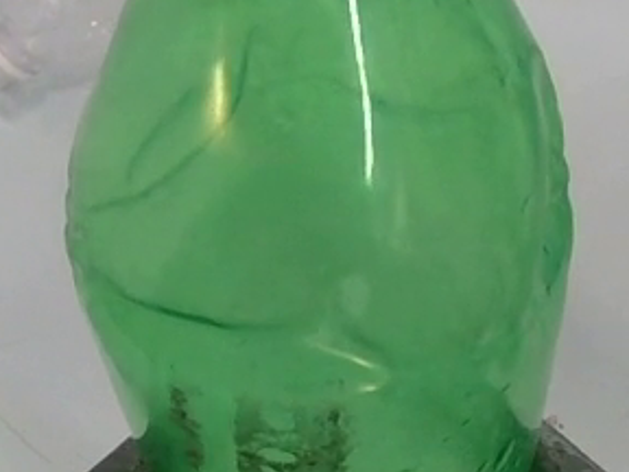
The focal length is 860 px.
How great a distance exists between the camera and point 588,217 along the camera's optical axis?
305 mm

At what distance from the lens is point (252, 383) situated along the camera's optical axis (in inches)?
3.51

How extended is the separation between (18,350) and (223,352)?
35.6cm

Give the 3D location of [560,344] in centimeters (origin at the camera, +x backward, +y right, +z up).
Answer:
(-29.1, 8.6, -3.8)

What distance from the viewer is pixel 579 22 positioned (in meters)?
0.34

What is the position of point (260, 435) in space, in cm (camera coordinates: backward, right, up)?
(-9.3, -0.6, -2.2)

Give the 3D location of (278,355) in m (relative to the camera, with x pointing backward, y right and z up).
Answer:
(-0.087, -0.004, -0.012)

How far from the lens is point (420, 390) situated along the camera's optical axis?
9.0 centimetres

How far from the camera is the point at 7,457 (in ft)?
1.29

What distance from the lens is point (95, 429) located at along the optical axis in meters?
0.38

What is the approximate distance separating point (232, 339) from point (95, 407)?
1.024ft

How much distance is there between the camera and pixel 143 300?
0.09 meters

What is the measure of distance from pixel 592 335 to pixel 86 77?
0.30 m

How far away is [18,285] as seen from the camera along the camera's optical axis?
1.418ft

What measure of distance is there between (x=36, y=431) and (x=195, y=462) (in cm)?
32.0

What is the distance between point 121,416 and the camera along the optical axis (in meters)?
0.37
